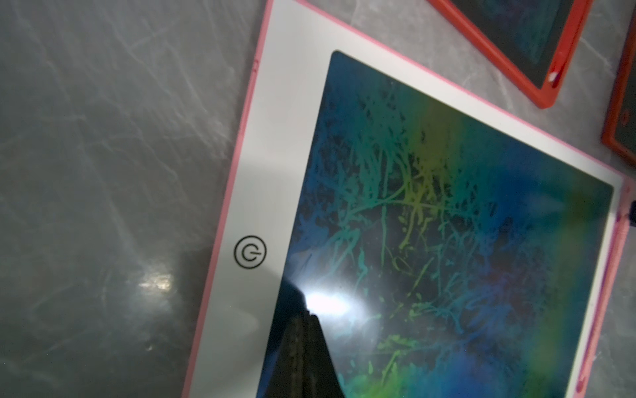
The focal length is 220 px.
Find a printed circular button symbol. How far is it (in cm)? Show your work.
Pixel: (250, 250)
Edges: (242, 237), (257, 266)
Size in the image = √((257 - 242)² + (266 - 237)²) = 33 px
True size ≈ 1.3 cm
Distance from the camera = focal length × true size / size in the image = 220 × 1.3 / 33 = 8.7 cm
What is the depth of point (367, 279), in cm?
10.6
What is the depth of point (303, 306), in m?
0.10
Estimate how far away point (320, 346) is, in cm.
7.3
